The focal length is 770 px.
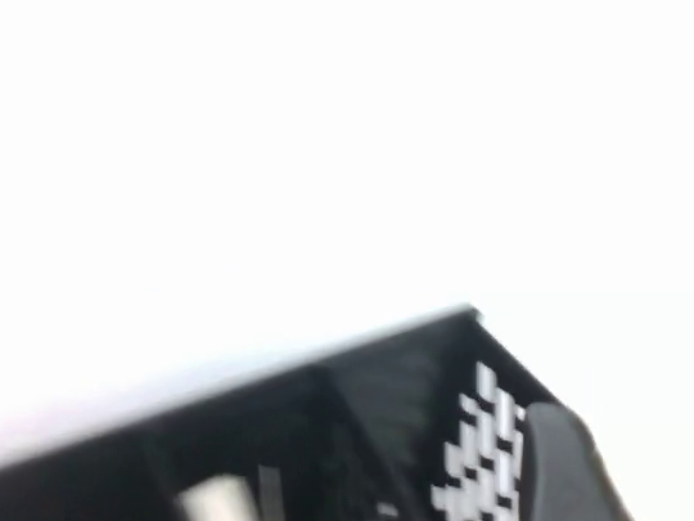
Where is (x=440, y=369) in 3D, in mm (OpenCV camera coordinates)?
(49, 58, 411)

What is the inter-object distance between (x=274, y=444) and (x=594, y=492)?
299 mm

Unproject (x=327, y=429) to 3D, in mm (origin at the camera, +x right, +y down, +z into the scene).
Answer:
(-10, 82, 378)

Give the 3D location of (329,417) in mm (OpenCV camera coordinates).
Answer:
(-8, 76, 376)

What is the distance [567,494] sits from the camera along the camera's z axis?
83 millimetres

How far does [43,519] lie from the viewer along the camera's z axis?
315 millimetres

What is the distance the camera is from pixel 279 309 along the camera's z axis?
35.7 cm

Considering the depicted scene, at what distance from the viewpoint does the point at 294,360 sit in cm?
37.0

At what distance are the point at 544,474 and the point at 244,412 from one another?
277 millimetres

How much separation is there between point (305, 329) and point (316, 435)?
0.054m

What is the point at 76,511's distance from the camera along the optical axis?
324mm

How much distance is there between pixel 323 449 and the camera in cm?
38.3

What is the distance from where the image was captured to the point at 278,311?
35.7cm

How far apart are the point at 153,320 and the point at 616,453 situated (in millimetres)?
374

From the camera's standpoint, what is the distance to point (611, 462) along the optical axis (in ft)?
1.834

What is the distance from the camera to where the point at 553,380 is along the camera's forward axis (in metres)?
0.474

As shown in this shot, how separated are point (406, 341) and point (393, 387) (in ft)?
0.082
